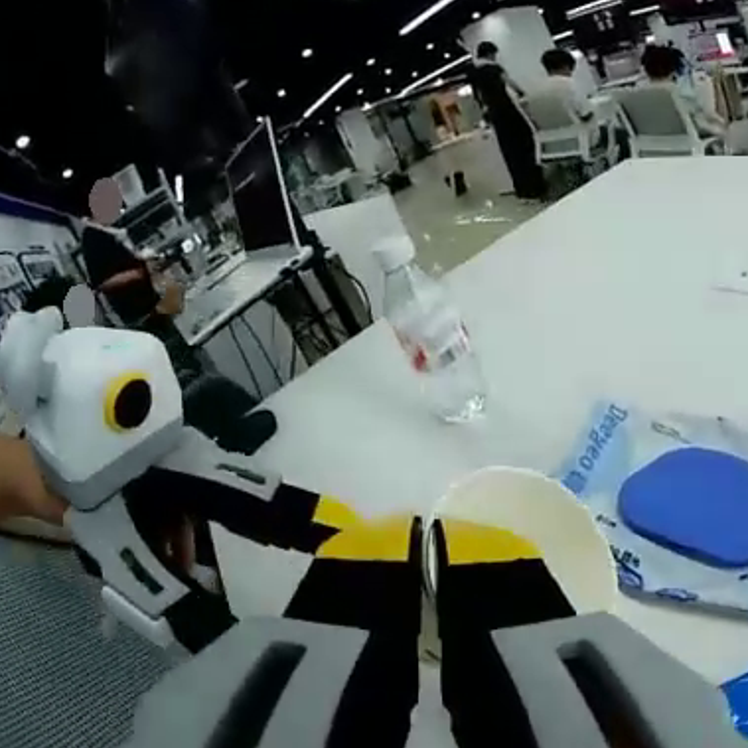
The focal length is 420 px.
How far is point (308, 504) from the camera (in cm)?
18.7
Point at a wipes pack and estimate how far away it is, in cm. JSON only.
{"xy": [715, 514], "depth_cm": 19.1}
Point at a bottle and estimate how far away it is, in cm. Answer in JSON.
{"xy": [421, 310], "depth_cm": 34.0}
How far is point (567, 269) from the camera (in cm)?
57.0
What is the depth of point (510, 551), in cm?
8.7
